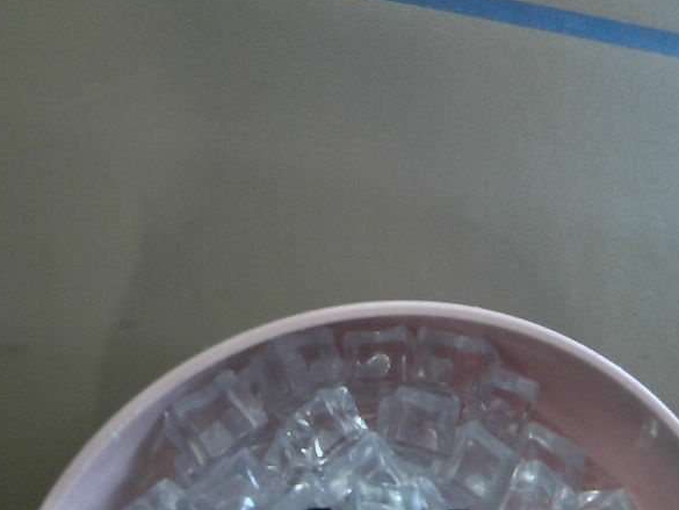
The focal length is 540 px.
> What's the camera depth reading for point 49,372? Tell me briefly.
From where the picture was taken, point 49,372 is about 224 millimetres away.
> how far between point 52,236 and point 590,453
Tell me briefly.
Point 52,236 and point 590,453 sit about 221 millimetres from each other.
> is point 52,236 more distant from the lens than point 590,453
Yes.
> depth from camera for point 225,218
Tell me briefly.
Looking through the camera, point 225,218 is about 224 millimetres away.
> Tell me how far into the scene point 507,227 sits, measured from the camera. Tell me briefly.
Seen from the camera, point 507,227 lies at a depth of 233 millimetres.
> Point 507,227 is how far from point 225,218? Tell me briefly.
Straight-line distance, point 225,218 to point 507,227: 121 millimetres.
